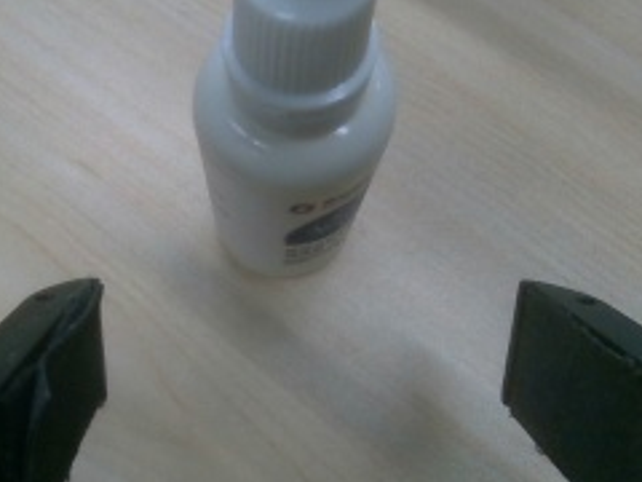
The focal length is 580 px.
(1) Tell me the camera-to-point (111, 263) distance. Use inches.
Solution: About 5.0 inches.
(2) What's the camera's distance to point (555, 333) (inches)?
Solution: Close to 3.4 inches.
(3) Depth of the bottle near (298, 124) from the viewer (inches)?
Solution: The bottle near (298, 124) sits about 3.0 inches away.
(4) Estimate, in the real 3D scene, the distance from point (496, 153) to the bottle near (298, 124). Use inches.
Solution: ~3.2 inches
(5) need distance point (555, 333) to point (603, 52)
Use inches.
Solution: Around 3.9 inches, point to point.
